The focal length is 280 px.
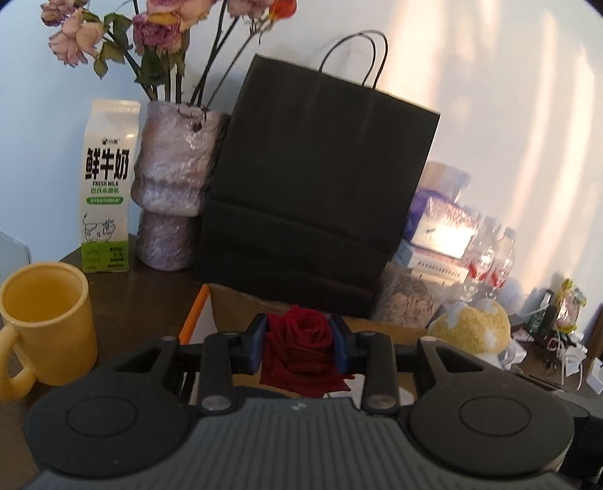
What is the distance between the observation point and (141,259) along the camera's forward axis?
1.268ft

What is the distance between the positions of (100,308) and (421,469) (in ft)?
1.163

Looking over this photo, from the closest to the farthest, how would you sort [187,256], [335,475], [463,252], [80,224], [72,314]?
1. [335,475]
2. [72,314]
3. [80,224]
4. [463,252]
5. [187,256]

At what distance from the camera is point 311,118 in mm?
318

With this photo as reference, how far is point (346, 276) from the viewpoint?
38.7cm

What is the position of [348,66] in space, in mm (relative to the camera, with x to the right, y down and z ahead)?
(80, -297, 376)

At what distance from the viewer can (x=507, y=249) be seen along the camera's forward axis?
18.12 inches

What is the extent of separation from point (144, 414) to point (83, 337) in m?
0.204

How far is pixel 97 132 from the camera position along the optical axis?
25.0 cm

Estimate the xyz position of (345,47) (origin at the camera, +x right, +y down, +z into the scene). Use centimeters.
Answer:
(7.5, -32.9, 36.2)

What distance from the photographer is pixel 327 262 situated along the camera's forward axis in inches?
14.98

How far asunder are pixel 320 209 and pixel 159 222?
0.738 feet

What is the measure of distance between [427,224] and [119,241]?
16.19 inches

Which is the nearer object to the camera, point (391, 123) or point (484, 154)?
point (391, 123)

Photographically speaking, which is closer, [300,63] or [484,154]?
[300,63]

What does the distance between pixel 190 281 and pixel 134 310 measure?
0.106 m

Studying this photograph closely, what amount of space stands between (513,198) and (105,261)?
0.739m

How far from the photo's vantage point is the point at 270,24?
18.5 cm

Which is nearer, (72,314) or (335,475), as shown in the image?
(335,475)

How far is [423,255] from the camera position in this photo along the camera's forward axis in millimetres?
331

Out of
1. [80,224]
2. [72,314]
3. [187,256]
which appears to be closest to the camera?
[72,314]

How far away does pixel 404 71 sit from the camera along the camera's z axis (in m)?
0.376

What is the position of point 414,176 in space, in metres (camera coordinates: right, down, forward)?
(0.146, -0.095, 0.327)
